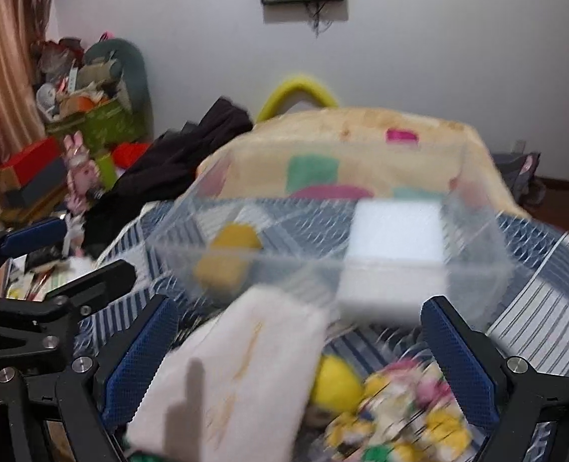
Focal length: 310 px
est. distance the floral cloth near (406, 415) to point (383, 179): 0.222 m
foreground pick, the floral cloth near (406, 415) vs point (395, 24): the floral cloth near (406, 415)
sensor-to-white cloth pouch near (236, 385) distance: 0.128 m
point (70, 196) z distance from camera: 0.953 m
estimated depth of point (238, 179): 0.347 m
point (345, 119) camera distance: 0.797 m
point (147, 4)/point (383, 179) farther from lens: point (147, 4)
